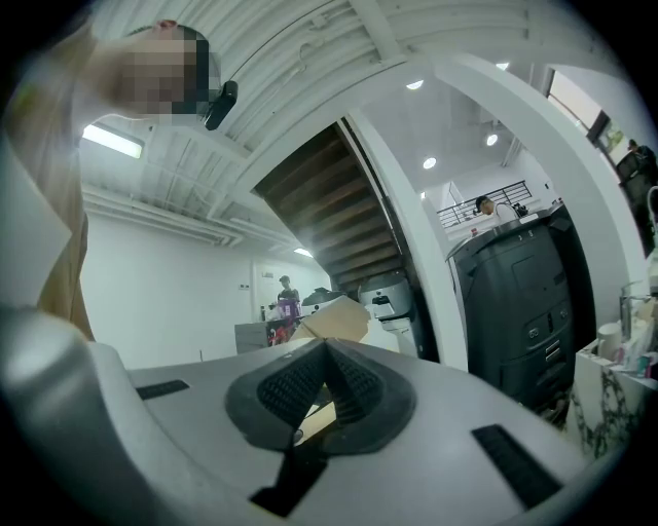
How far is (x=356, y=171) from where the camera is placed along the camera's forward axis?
5.330 ft

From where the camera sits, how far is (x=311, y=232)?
2302 mm

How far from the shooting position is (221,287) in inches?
96.42

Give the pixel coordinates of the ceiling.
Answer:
(308, 103)

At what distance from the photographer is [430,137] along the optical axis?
3461 mm

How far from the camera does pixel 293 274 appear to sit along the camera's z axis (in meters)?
3.93

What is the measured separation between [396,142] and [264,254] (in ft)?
15.83

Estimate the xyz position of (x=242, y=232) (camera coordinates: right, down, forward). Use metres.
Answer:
(-1.553, -0.513, 2.547)

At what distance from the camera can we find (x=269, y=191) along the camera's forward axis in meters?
1.87

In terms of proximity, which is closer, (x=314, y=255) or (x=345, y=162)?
(x=345, y=162)

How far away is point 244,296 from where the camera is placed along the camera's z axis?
2.74 m

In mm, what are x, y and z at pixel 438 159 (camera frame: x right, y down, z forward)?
(3938, -3663, 4316)

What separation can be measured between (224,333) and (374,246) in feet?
9.32

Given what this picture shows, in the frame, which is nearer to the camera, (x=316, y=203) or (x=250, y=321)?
(x=316, y=203)

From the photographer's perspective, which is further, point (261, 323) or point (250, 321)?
point (250, 321)

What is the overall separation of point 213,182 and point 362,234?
87.18 inches

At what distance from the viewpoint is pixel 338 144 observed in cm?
141.5

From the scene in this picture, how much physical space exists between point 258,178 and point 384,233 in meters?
1.80
